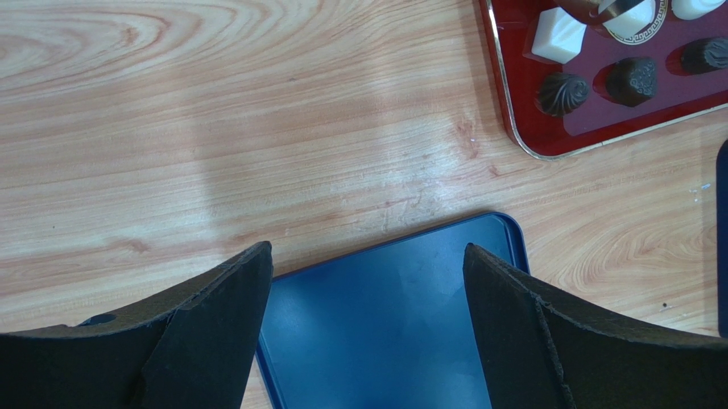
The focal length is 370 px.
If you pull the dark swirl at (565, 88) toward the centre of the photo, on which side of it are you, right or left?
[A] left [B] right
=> A
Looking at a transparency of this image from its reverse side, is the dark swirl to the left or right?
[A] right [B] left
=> B
